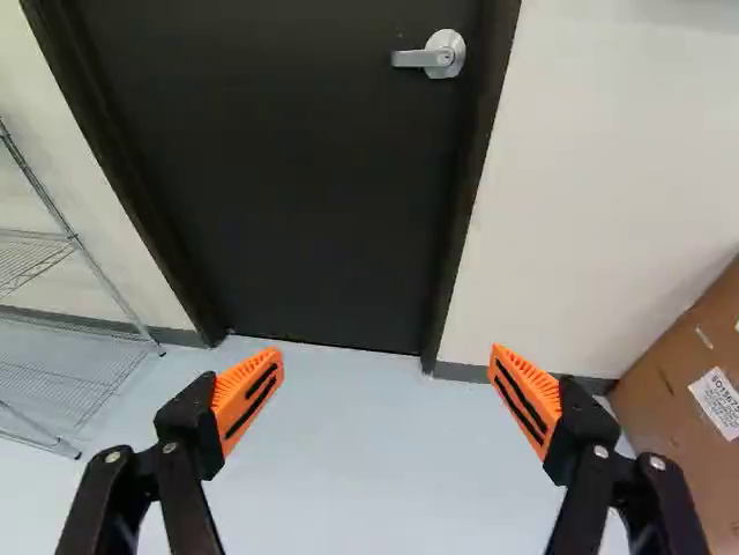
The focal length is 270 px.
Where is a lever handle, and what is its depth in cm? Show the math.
Position in the image: (422, 57)
Edges: (392, 54), (465, 54)
Apparent size = 465 − 392 = 73 px
Physical size ≈ 14.7 cm
Depth = focal length × physical size ÷ apparent size = 270 × 14.7 ÷ 73 = 54.4 cm
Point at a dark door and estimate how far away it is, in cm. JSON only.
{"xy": [289, 186], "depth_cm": 77.3}
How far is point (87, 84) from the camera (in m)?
0.582
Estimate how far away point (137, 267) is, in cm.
98.6
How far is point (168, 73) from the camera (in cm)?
64.4
